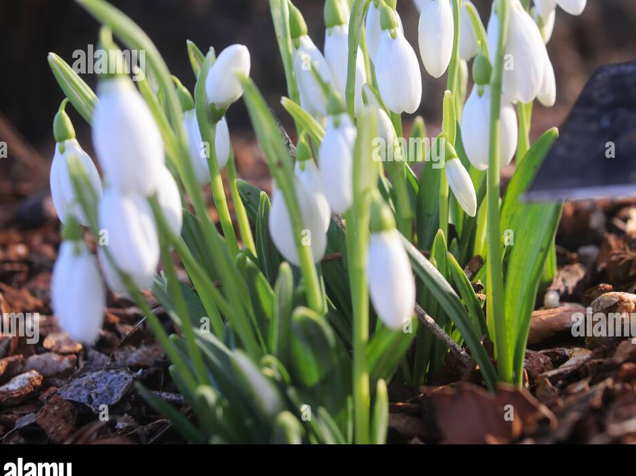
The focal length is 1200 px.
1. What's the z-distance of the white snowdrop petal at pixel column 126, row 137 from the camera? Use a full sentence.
Looking through the camera, the white snowdrop petal at pixel column 126, row 137 is about 22.8 cm away.
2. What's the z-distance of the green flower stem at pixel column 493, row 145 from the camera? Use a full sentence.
Looking through the camera, the green flower stem at pixel column 493, row 145 is about 26.7 cm away.
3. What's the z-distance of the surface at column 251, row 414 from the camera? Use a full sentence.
Looking through the camera, the surface at column 251, row 414 is about 25.9 cm away.
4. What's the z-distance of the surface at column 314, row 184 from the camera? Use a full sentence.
Looking through the camera, the surface at column 314, row 184 is about 25.3 cm away.
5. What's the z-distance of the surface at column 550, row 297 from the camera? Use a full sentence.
Looking through the camera, the surface at column 550, row 297 is about 34.2 cm away.
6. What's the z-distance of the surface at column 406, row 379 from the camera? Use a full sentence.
Looking through the camera, the surface at column 406, row 379 is about 29.8 cm away.
